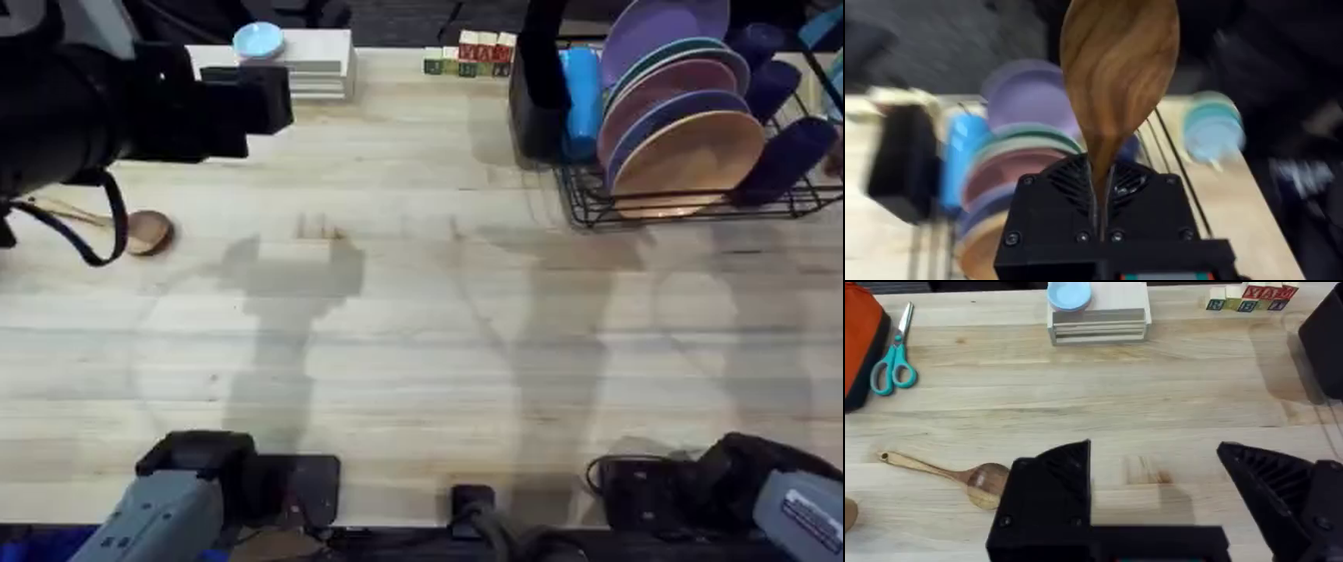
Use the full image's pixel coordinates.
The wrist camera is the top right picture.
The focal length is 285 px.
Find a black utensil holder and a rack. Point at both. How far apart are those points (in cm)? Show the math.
Black utensil holder: at (903, 159), depth: about 37.3 cm
Rack: at (1183, 168), depth: about 57.9 cm
Gap across the image: about 43.1 cm
Depth gap = 57.9 - 37.3 = 20.6 cm
Distance = sqrt(gap across the image^2 + depth gap^2) = sqrt(43.1^2 + 20.6^2) = 47.8 cm
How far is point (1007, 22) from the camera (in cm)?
215.3
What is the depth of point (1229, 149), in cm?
57.4
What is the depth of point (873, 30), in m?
1.18
